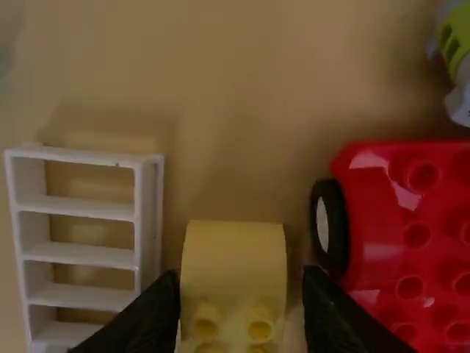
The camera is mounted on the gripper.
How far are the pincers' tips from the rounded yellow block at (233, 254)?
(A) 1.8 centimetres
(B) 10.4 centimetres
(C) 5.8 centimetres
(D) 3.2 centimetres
(A) 1.8 centimetres
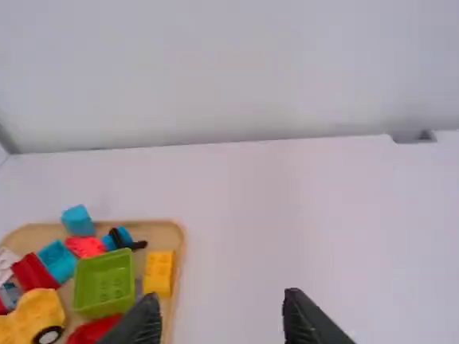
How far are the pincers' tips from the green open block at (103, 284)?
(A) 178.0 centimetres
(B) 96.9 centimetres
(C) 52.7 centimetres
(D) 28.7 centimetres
(D) 28.7 centimetres
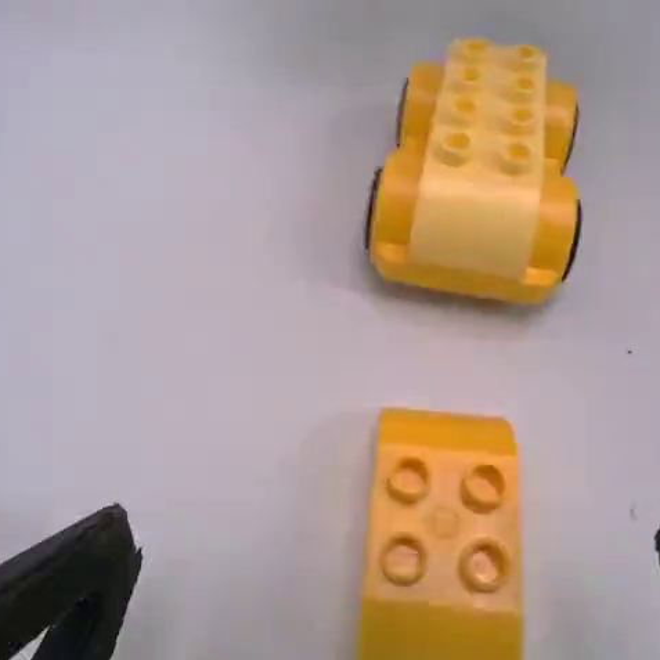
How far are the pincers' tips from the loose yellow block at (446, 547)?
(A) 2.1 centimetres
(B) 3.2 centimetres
(A) 2.1 centimetres
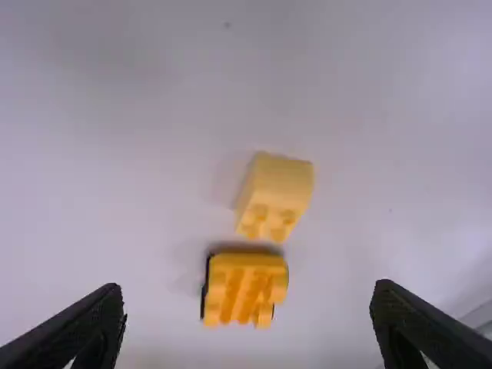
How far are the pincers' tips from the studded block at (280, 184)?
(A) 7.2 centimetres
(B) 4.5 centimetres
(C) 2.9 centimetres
(A) 7.2 centimetres
